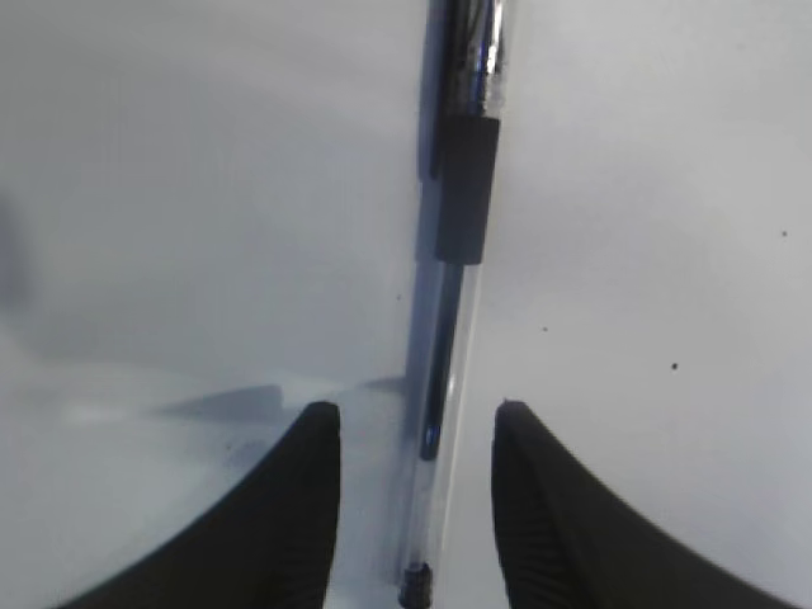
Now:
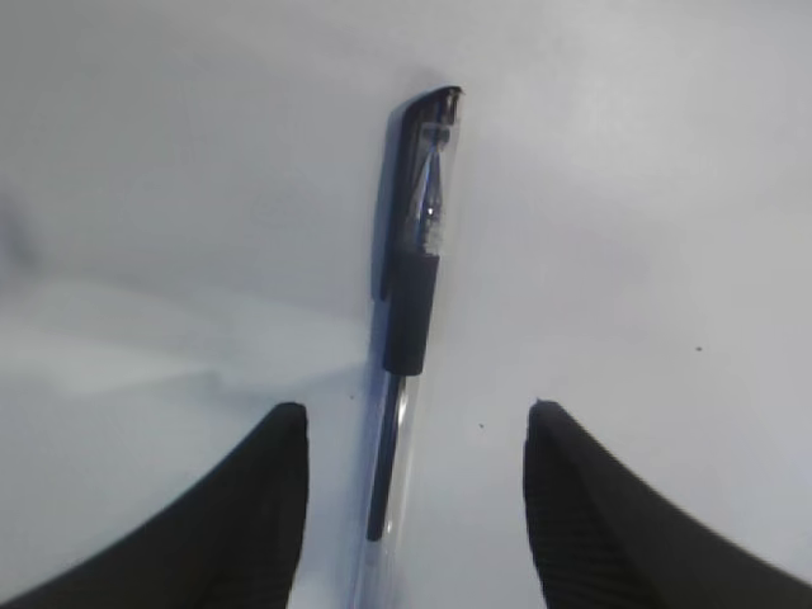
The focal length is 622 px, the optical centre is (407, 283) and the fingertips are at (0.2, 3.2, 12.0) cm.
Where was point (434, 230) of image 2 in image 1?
[495, 87]
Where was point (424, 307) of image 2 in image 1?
[483, 182]
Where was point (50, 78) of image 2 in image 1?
out of view
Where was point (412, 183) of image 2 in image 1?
[468, 27]
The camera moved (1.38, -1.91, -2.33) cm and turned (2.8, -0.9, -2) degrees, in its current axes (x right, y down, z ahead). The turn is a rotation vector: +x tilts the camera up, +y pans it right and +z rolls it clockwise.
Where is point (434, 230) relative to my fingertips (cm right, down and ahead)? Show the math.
In image 1: (495, 87)
Lens distortion: small
Without the rotation = (495, 87) rotated by (-2.8, 0.9, 2) degrees = (510, 123)
Disparity in y = 123 - 230 = -107 px
Pixels from centre = 123 - 283 = -160 px
Depth = (focal length × move down - pixels from centre × move ahead) / disparity = (622 × (-1.91) - (-160) × (-2.33)) / (-107) = (-1188.02 - 372.8) / (-107) = -1560.82 / (-107) = 14.6 cm
Right of the camera = (x - centre x) × depth / focal length = (434 - 407) × 14.6 / 622 = 0.6 cm
Down from the camera = (y - centre y) × depth / focal length = (230 - 283) × 14.6 / 622 = -1.2 cm
Offset = (right, down, depth) - fingertips = (0.6, -1.2, 14.6) - (0.2, 3.2, 12.0) = (0.4, -4.4, 2.6) cm
Between the fingers? no
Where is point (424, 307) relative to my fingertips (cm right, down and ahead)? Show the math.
In image 1: (483, 182)
Lens distortion: small
Without the rotation = (483, 182) rotated by (-2.8, 0.9, 2) degrees = (495, 216)
Disparity in y = 216 - 307 = -91 px
Pixels from centre = 216 - 283 = -67 px
Depth = (focal length × move down - pixels from centre × move ahead) / disparity = (622 × (-1.91) - (-67) × (-2.33)) / (-91) = (-1188.02 - 156.11) / (-91) = -1344.13 / (-91) = 14.8 cm
Right of the camera = (x - centre x) × depth / focal length = (424 - 407) × 14.8 / 622 = 0.4 cm
Down from the camera = (y - centre y) × depth / focal length = (307 - 283) × 14.8 / 622 = 0.6 cm
Offset = (right, down, depth) - fingertips = (0.4, 0.6, 14.8) - (0.2, 3.2, 12.0) = (0.2, -2.6, 2.8) cm
Between the fingers? no
